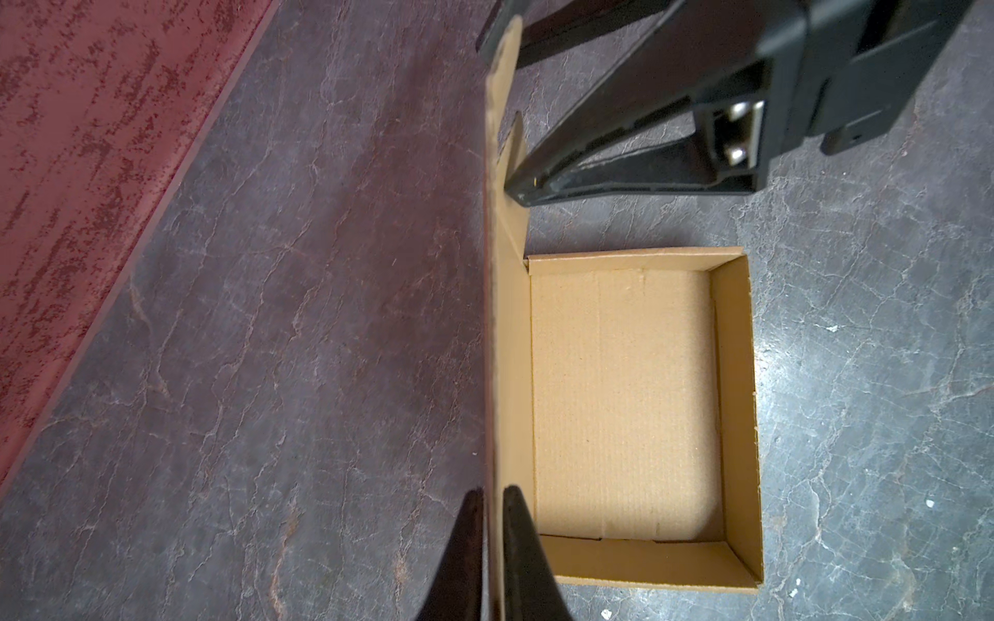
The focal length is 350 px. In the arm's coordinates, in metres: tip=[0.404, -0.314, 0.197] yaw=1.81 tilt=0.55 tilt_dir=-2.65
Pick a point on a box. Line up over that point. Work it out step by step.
Box: at (623, 384)
Where the gripper would land: (524, 394)
Error right in the picture: about 0.072 m
Error up in the picture: about 0.010 m
Picture right, in the arm's axes = (cos(yaw), sin(yaw)) = (cos(1.81), sin(1.81)) = (-0.237, 0.972)
Picture up, in the arm's axes = (-sin(yaw), cos(yaw)) = (-0.972, -0.237)
Move = error right * picture right + error up * picture up = 0.072 * (-0.237, 0.972) + 0.010 * (-0.972, -0.237) = (-0.027, 0.068) m
Goal = tip + move = (0.404, -0.314) + (-0.027, 0.068) = (0.377, -0.246) m
Length of the move = sqrt((-0.027)^2 + 0.068^2) = 0.073 m
Lined up before the move (within 0.02 m)? 0.073 >= 0.02, so no
